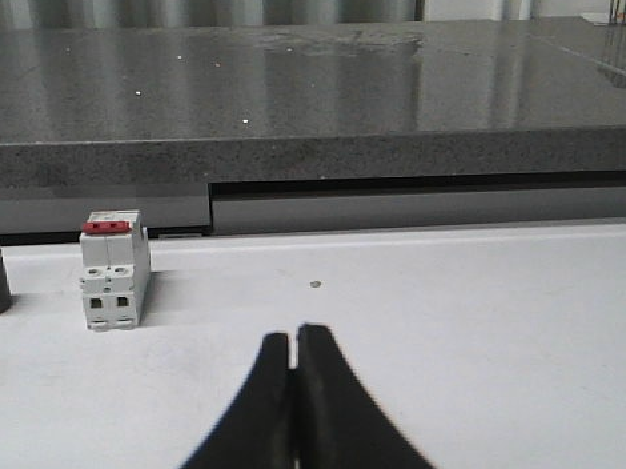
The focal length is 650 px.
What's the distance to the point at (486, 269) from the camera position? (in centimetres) Approx. 54.5 cm.
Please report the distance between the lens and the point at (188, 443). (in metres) Approx. 0.370 m.
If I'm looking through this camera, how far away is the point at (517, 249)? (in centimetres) Approx. 57.6 cm.
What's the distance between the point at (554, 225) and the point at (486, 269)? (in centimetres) Approx. 11.6 cm.
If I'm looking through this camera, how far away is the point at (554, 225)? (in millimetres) Approx. 619 mm.
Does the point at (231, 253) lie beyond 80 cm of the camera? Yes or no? No.
